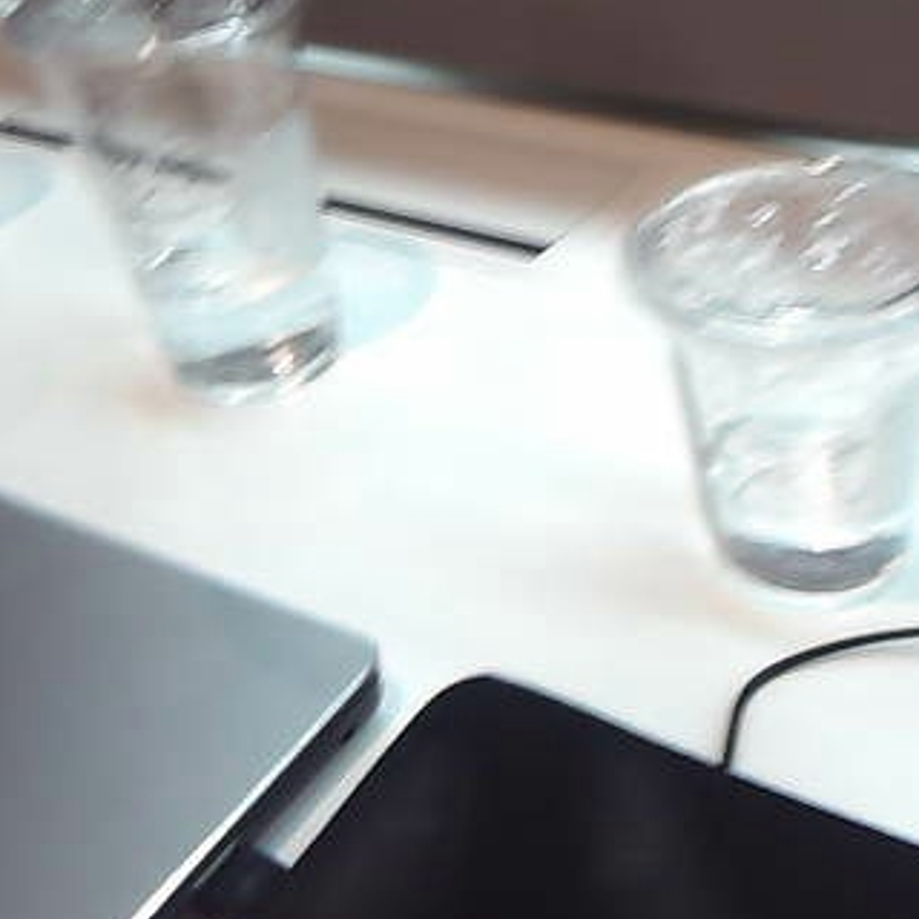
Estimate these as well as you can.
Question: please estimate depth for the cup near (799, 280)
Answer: about 33.3 centimetres

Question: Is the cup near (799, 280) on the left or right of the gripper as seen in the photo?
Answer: right

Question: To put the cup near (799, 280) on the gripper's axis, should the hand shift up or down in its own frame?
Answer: down

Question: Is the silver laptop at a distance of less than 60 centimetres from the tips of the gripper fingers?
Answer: yes

